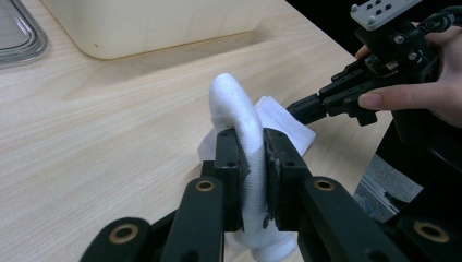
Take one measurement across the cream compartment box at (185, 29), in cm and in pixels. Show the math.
Physical size: about 25.6 cm
Edges: (64, 29), (254, 29)
Size in the image = 254 - 64 = 190 px
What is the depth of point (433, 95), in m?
0.19
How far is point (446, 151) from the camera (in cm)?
32.1
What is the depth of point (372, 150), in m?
0.33
